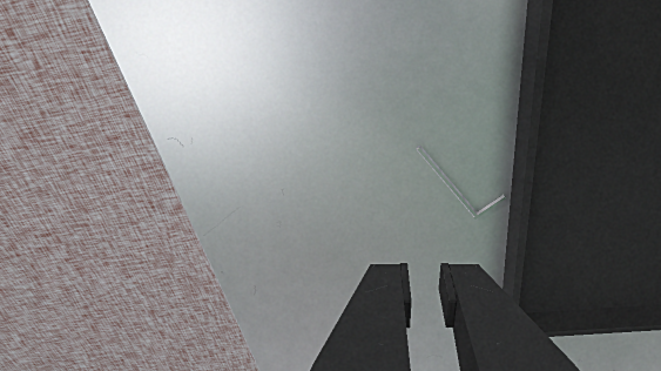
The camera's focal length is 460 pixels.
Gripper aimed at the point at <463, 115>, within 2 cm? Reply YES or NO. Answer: NO.
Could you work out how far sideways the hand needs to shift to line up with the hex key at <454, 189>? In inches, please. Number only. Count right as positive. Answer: +1.3
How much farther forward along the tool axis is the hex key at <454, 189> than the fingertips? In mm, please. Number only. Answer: 136
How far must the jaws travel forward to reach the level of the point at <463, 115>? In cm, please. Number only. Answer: 13.9
